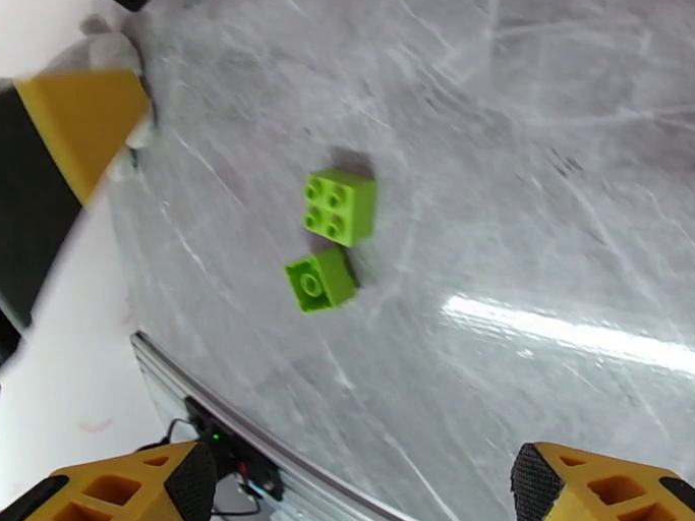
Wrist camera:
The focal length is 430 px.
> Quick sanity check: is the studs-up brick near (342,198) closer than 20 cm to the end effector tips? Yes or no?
yes
